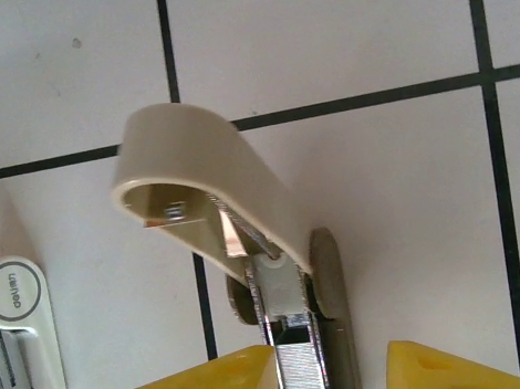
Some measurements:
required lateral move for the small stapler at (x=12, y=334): left
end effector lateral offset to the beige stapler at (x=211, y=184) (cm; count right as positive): -2.1
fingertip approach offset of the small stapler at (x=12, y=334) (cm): 5.2
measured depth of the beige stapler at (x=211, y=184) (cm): 7.4
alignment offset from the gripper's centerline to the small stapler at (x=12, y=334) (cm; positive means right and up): -11.4, -4.0
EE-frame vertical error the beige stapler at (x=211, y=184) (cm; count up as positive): +4.2
